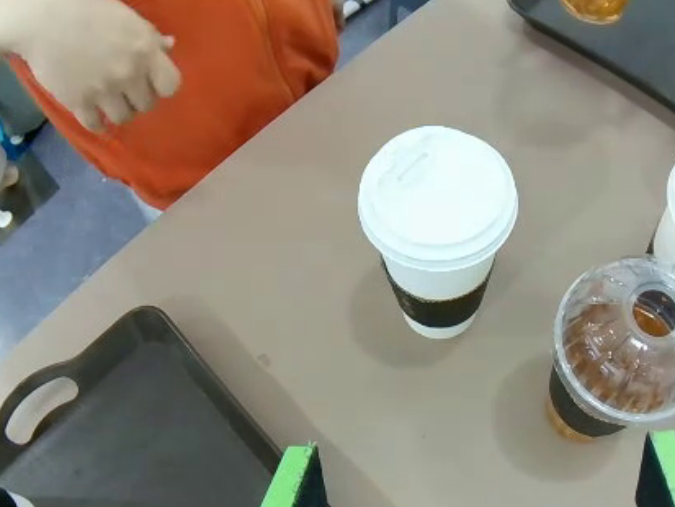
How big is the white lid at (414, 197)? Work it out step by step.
True size ≈ 8.9 cm
Endpoints: (358, 197), (517, 197)
Size in the image = 517 - 358 = 159 px
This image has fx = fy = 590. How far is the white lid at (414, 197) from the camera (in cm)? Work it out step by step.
Distance = focal length × true size / size in the image = 590 × 8.9 / 159 = 33.0 cm
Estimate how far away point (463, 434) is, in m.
0.42
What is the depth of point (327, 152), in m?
0.55
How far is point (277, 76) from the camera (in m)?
0.61
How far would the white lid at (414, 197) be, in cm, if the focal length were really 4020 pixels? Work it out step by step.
Distance = focal length × true size / size in the image = 4020 × 8.9 / 159 = 225.0 cm
